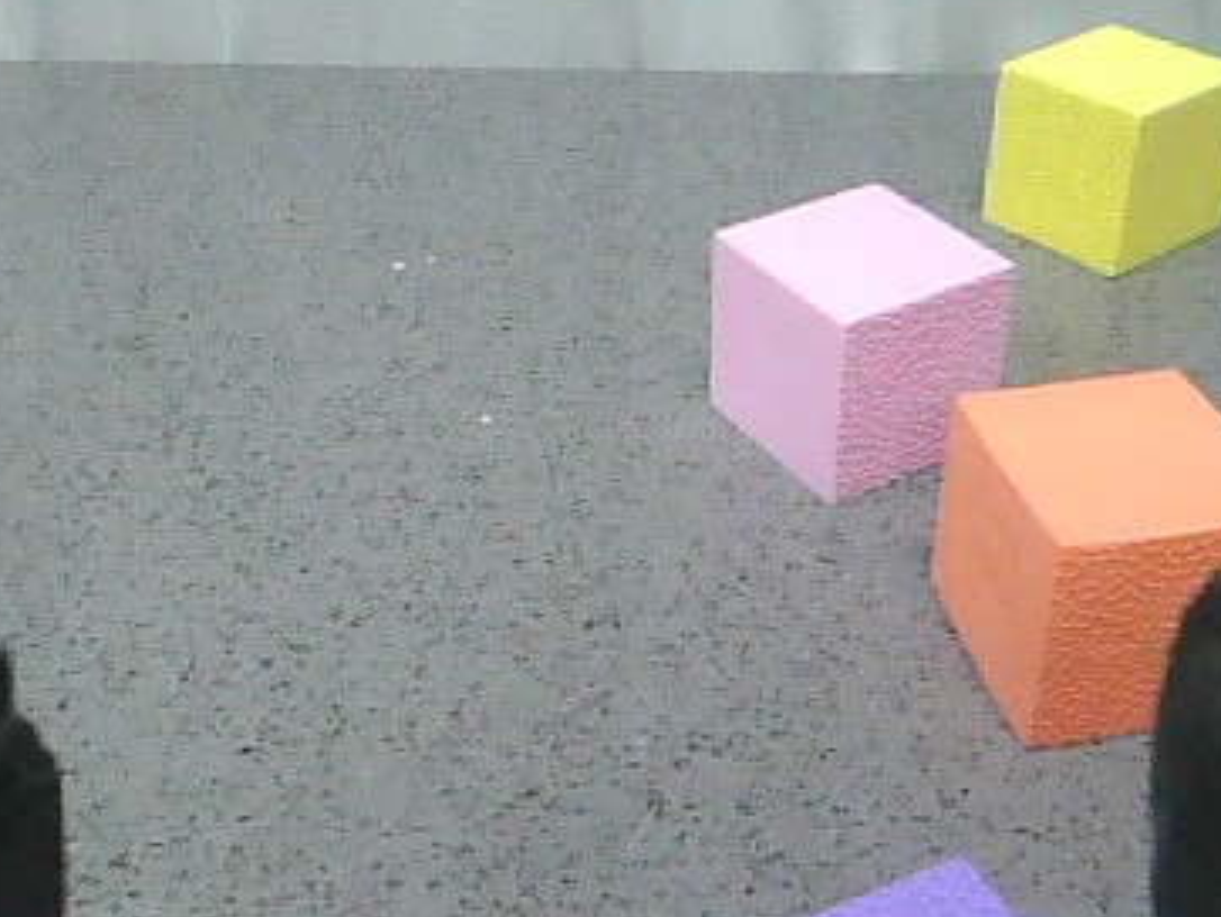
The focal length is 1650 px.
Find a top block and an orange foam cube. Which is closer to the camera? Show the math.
Top block: at (1114, 123), depth ≈ 54.3 cm
Orange foam cube: at (1094, 493), depth ≈ 36.4 cm
Depths: 36.4 < 54.3
Closer to the camera: orange foam cube
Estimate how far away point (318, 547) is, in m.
0.446
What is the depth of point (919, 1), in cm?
71.3
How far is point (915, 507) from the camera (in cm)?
46.1
